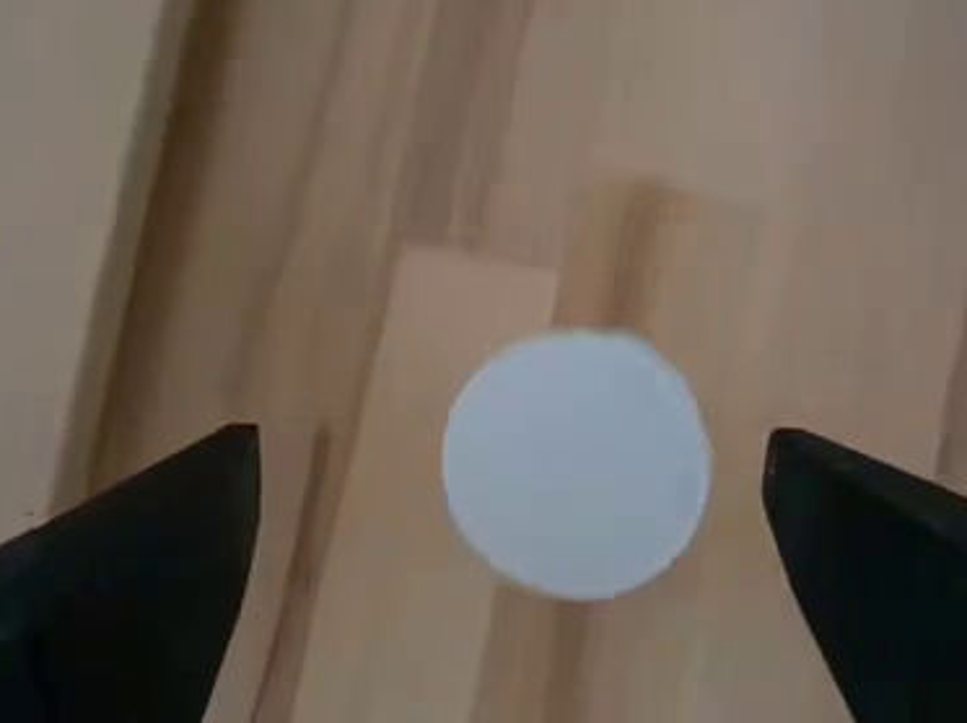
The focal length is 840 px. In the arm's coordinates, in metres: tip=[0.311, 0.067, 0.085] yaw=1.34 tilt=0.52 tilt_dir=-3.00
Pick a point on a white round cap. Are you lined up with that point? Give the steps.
White round cap: pixel (579, 457)
Where the gripper would land: (555, 465)
Gap right in the picture ≈ 0.004 m
Gap up in the picture ≈ 0.001 m
Picture right, in the arm's axes = (cos(yaw), sin(yaw)) = (cos(1.34), sin(1.34)) = (0.229, 0.973)
Picture up, in the arm's axes = (-sin(yaw), cos(yaw)) = (-0.973, 0.229)
Move = gap right × picture right + gap up × picture up = 0.004 × (0.229, 0.973) + 0.001 × (-0.973, 0.229) = (0.000, 0.004) m
Target = tip + move = (0.311, 0.067) + (0.000, 0.004) = (0.311, 0.071) m
Length of the move = √(0.000² + 0.004²) = 0.004 m
Lined up (within 0.02 m)? 0.004 < 0.02, so yes
